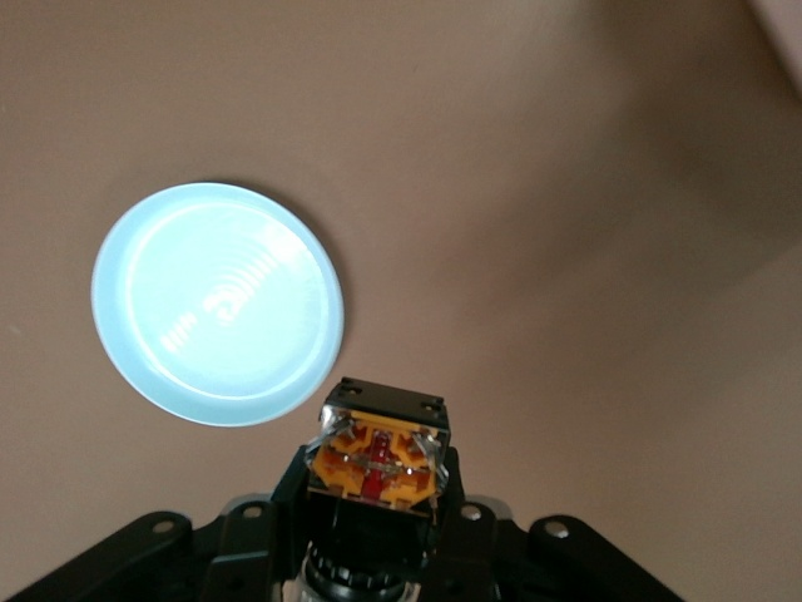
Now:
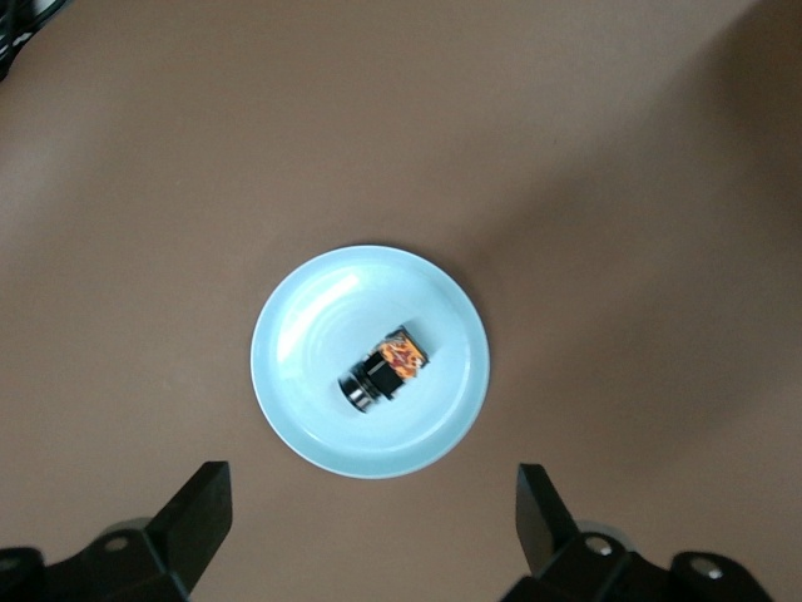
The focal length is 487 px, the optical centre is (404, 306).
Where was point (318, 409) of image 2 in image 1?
[172, 358]
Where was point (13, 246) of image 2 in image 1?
out of view
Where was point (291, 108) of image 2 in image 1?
[125, 25]
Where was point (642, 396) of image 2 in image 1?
[512, 355]
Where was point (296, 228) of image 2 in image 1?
[140, 164]
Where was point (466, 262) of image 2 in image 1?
[324, 206]
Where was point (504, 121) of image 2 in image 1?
[363, 48]
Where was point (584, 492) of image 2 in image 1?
[451, 449]
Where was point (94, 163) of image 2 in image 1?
out of view
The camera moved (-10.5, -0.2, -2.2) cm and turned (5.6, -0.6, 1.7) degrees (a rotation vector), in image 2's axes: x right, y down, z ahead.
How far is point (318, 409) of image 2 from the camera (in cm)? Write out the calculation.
In image 1: (172, 358)
Lens distortion: small
Without the rotation = (172, 358) rotated by (-5.6, 0.6, -1.7) degrees = (177, 413)
Shift in x = 177 - 318 = -141 px
Pixels from centre = 177 - 404 = -227 px
Depth = (focal length × move right - pixels from centre × move ahead) / shift = (487 × (-10.5) - (-227) × (-2.2)) / (-141) = (-5113.5 - 499.4) / (-141) = -5612.9 / (-141) = 39.8 cm
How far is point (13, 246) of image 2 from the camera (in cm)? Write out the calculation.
In image 1: out of view, so can't triangulate
Depth by eye ≈ 38.7 cm
